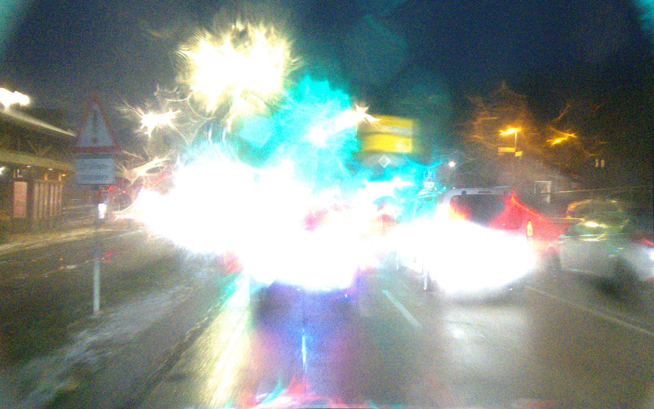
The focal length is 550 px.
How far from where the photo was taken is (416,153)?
32.8m

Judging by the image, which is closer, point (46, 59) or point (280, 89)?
point (46, 59)

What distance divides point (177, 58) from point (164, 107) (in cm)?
58

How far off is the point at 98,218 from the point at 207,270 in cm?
2359

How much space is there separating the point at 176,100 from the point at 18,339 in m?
2.93

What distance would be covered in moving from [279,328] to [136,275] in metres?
3.75

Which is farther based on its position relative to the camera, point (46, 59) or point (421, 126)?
point (421, 126)

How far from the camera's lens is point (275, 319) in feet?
25.6

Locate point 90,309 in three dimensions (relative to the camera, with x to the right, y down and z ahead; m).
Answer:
(-2.90, 1.23, 6.58)

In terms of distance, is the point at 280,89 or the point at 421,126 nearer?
the point at 421,126

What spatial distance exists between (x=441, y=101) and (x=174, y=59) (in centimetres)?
2712

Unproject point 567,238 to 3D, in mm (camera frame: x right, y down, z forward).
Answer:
(3783, 568, 8862)

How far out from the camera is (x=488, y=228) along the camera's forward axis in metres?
8.91

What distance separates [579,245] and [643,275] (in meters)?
1.02

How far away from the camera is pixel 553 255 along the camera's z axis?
28.1 ft

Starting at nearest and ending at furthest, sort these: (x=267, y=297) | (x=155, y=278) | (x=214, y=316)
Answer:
(x=214, y=316) < (x=267, y=297) < (x=155, y=278)

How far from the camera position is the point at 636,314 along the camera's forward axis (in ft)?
26.0

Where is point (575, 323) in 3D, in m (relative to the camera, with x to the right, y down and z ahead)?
(3.28, 1.56, 7.40)

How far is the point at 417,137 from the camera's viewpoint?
94.6 feet

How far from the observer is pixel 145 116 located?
20.8ft

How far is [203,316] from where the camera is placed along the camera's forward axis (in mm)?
7247

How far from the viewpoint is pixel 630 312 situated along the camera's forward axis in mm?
8072

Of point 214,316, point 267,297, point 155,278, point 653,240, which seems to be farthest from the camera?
point 155,278
